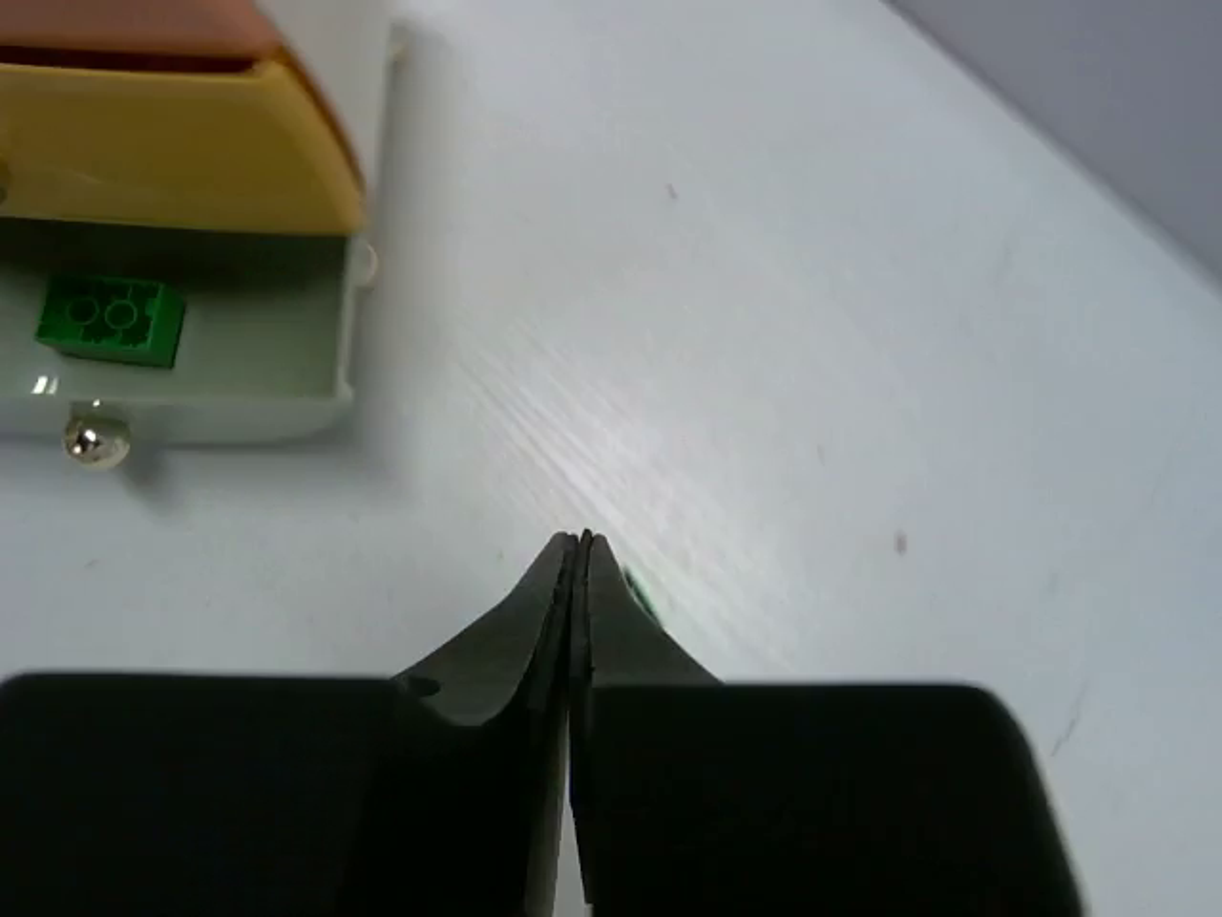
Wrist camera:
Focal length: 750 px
Estimate depth: the square green lego. Report lengths in inches. Use a full sentence.
The camera sees the square green lego at a depth of 12.9in.

The square green lego width? Report lengths in inches. Use a full sentence.
For the square green lego, the width is 1.4in.

